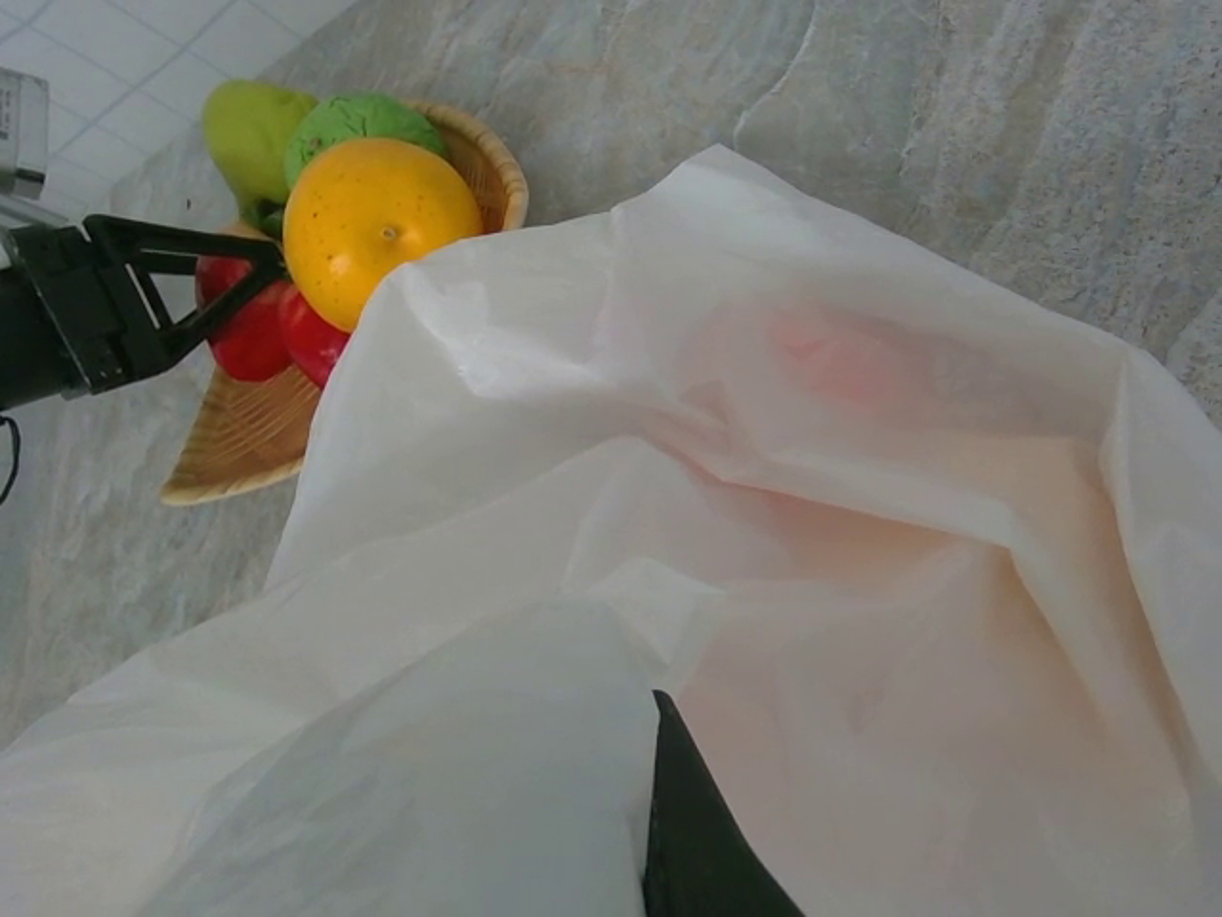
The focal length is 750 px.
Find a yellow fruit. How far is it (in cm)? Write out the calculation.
Location: (375, 205)
Edge pixels: (292, 274), (443, 160)
Apparent size = sqrt((443 - 292)**2 + (274 - 160)**2) = 189 px
True size ~ 7.2 cm
Distance = focal length * true size / apparent size = 750 * 7.2 / 189 = 28.6 cm
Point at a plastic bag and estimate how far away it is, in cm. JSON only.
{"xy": [888, 514], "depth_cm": 20.9}
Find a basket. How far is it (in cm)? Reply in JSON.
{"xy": [249, 438], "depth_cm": 37.5}
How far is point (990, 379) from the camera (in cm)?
20.4
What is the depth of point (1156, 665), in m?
0.177
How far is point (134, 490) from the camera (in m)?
0.525
